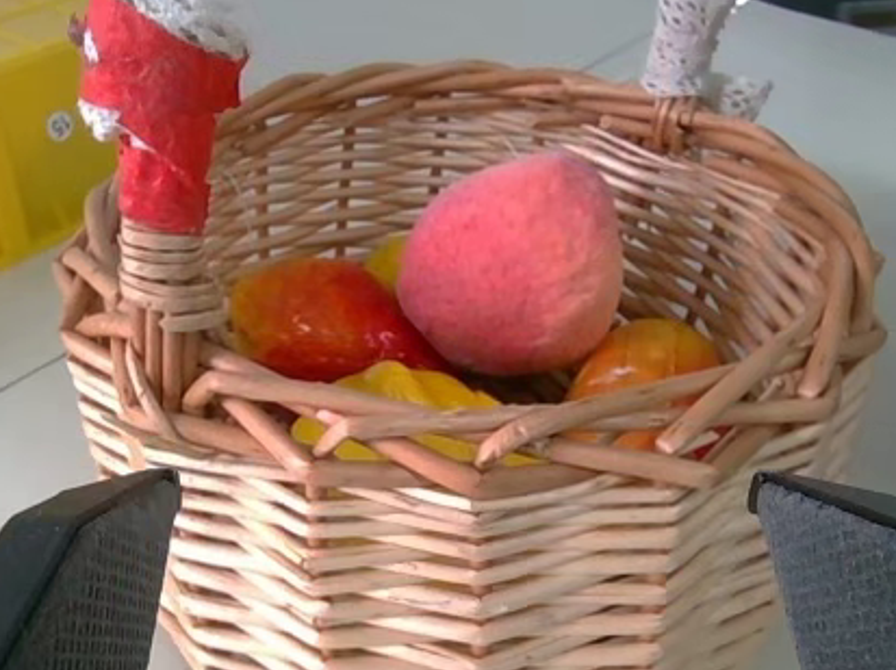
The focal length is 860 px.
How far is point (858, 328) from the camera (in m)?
0.17
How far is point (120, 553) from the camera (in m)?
0.09
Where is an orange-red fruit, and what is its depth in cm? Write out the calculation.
Position in the image: (510, 278)
Edges: (398, 286), (621, 249)
Size in pixels = sqrt((621 - 398)^2 + (286 - 249)^2) = 226 px
Actual size: about 6.2 cm
Distance = focal length * actual size / size in pixels = 860 * 6.2 / 226 = 23.6 cm
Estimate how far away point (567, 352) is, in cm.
24.2
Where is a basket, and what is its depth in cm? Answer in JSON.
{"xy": [419, 608], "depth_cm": 16.3}
